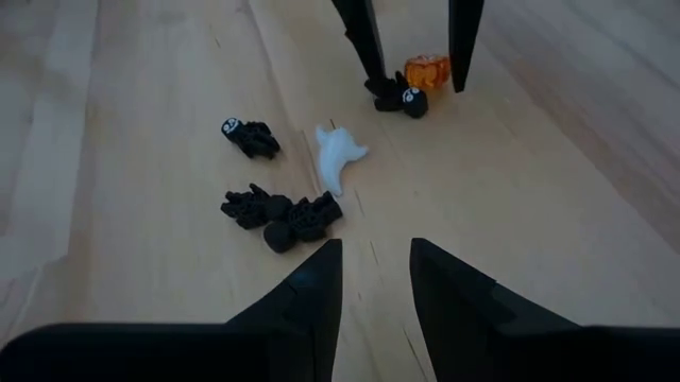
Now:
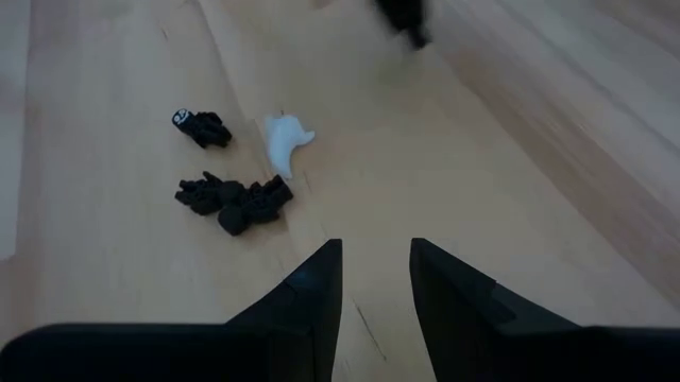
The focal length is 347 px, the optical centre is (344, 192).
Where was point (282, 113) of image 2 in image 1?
[332, 125]
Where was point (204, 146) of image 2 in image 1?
[251, 157]
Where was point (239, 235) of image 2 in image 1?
[284, 252]
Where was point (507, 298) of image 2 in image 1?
on the gripper
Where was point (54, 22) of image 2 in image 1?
[117, 28]
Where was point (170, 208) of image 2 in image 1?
[215, 219]
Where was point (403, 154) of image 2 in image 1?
[463, 176]
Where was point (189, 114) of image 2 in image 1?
[239, 123]
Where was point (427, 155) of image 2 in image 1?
[491, 179]
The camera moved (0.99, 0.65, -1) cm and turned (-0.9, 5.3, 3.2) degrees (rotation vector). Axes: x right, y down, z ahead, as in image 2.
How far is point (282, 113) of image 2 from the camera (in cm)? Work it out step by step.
In image 1: (332, 125)
Lens distortion: small
Corrected for the turn = (332, 125) rotated by (0.9, -5.3, -3.2) degrees = (296, 120)
Parallax in x = 296 − 282 = 14 px
Pixels from centre = 296 − 344 = -48 px
Depth = (focal length × move right − pixels from centre × move ahead) / parallax = (347 × 0.99 − (-48) × (-1)) / 14 = (343.53 − 48) / 14 = 295.53 / 14 = 21.1 cm
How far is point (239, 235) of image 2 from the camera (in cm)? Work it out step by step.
In image 1: (284, 252)
Lens distortion: small
Corrected for the turn = (284, 252) rotated by (0.9, -5.3, -3.2) degrees = (254, 252)
Parallax in y = 252 − 235 = 17 px
Pixels from centre = 252 − 192 = 60 px
Depth = (focal length × move down − pixels from centre × move ahead) / parallax = (347 × 0.65 − 60 × (-1)) / 17 = (225.55 − (-60)) / 17 = 285.55 / 17 = 16.8 cm
